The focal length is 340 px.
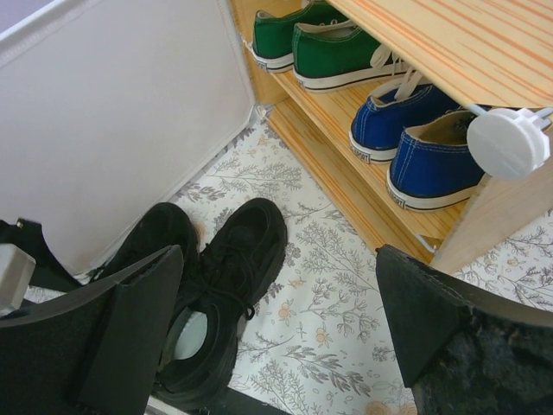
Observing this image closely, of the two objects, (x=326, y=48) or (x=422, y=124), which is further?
(x=326, y=48)

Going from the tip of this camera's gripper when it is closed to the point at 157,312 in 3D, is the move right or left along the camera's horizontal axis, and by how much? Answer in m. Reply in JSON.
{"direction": "left", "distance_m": 0.043}

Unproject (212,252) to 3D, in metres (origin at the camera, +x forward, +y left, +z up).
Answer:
(0.441, 0.088, -0.054)

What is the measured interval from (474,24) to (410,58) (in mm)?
48

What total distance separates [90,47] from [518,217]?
484 mm

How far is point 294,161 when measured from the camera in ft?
1.877

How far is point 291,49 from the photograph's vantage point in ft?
1.408

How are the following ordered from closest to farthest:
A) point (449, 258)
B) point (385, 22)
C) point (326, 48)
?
point (385, 22), point (449, 258), point (326, 48)

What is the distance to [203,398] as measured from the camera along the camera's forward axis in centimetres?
38.7

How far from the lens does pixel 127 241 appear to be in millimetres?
475

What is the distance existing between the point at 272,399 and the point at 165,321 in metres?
0.336

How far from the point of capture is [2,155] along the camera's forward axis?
0.339 metres

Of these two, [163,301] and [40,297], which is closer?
[163,301]

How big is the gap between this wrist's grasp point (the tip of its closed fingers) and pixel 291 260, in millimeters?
343

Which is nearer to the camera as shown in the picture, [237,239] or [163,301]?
[163,301]

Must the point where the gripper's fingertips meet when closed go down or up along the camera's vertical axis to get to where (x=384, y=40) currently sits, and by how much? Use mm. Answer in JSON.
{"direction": "up", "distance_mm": 126}

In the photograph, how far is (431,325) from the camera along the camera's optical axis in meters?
0.094

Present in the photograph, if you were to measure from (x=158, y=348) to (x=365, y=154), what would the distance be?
28.9cm

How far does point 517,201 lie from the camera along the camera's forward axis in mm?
281

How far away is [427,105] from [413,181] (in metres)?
0.083

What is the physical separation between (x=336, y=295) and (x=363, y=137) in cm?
22.0

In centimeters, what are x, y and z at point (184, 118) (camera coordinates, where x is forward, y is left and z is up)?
(49.2, 13.9, 13.6)

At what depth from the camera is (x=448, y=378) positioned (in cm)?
8.5

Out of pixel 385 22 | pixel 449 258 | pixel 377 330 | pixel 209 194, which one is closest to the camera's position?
pixel 385 22

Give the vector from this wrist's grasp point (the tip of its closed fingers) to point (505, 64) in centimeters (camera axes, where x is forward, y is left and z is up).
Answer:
(3.5, -12.5, 10.0)

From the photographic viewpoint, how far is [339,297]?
45.2 cm

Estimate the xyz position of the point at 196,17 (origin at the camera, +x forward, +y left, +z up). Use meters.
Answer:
(0.418, 0.104, 0.242)
